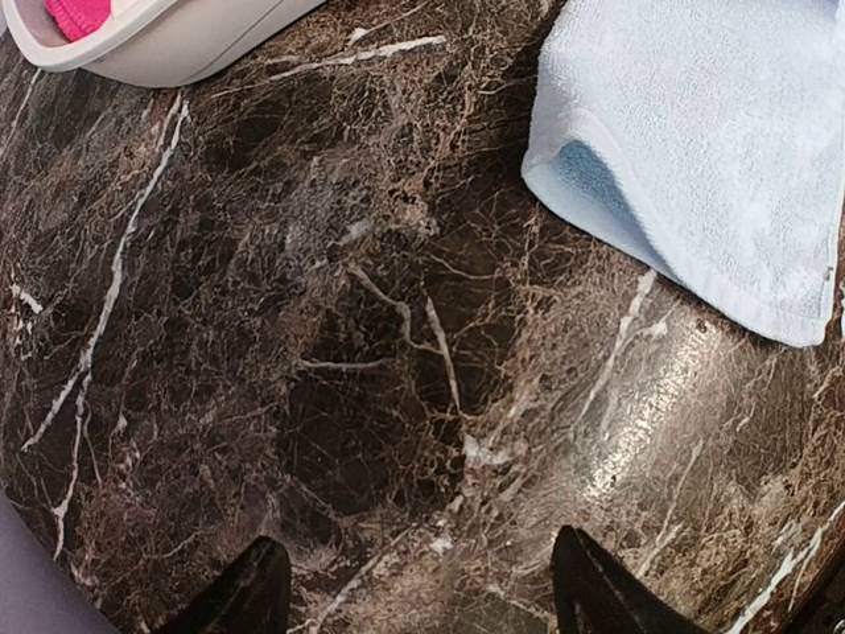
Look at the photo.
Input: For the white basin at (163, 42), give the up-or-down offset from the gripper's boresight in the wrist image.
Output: 5.2 in up.
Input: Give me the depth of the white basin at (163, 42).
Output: 5.5 in.
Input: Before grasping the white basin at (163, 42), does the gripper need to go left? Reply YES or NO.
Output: YES.
